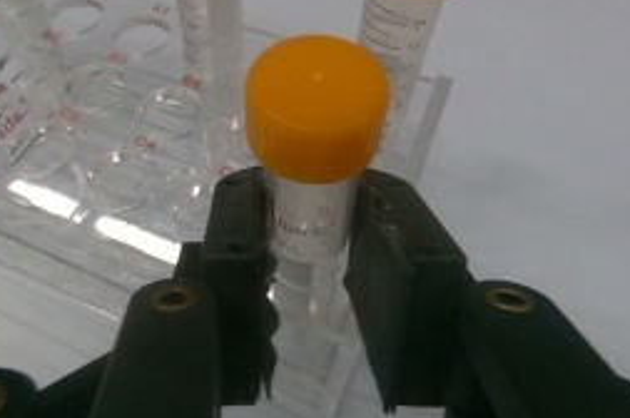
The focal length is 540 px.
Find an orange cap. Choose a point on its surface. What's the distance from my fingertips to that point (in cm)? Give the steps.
Where the fingertips would meet: at (298, 217), depth ≈ 11.2 cm
Orange cap: at (317, 80), depth ≈ 6.4 cm
Forward = object depth - fingertip depth = 6.4 - 11.2 = -4.8 cm
Right of the fingertips ≈ -0.2 cm
Down from the fingertips ≈ -1.9 cm
Straight-line distance = √(forward² + right² + down²) = √((-4.8)² + (-0.2)² + (-1.9)²) = 5.2 cm
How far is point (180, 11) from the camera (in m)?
0.139
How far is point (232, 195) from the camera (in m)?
0.090
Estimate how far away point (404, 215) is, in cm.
8.4
